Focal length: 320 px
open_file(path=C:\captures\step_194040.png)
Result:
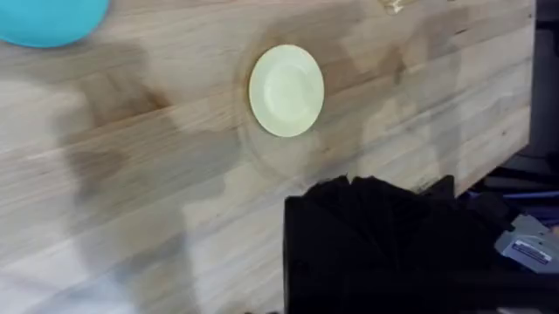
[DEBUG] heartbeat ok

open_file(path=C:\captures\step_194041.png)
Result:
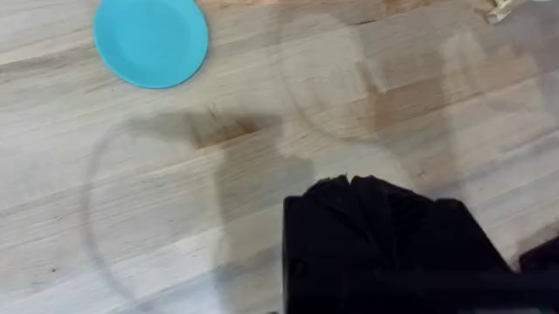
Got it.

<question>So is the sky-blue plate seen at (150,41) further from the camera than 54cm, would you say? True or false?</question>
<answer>false</answer>
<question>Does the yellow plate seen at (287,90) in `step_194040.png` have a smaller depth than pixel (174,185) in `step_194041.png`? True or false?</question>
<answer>false</answer>
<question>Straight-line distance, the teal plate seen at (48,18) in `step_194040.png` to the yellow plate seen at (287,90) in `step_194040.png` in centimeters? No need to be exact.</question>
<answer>around 25cm</answer>
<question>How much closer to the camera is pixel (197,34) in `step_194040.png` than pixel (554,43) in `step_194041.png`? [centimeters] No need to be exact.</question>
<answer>13cm</answer>
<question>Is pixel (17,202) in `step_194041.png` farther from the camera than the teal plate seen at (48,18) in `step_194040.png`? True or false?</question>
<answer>true</answer>
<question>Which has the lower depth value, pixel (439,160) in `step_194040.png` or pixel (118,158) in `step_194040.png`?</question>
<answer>pixel (118,158) in `step_194040.png`</answer>
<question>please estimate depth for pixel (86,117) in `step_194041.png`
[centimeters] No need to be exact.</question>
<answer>around 33cm</answer>
